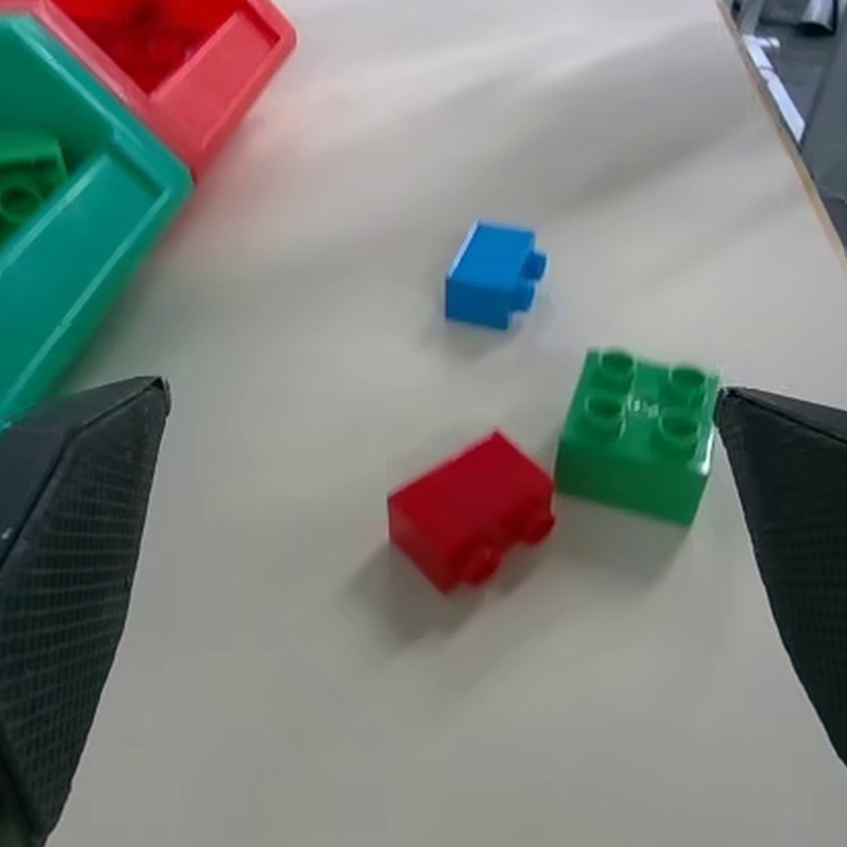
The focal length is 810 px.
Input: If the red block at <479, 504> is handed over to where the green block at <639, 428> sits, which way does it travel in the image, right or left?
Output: Right
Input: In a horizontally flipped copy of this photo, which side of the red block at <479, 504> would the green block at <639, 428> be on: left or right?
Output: Left
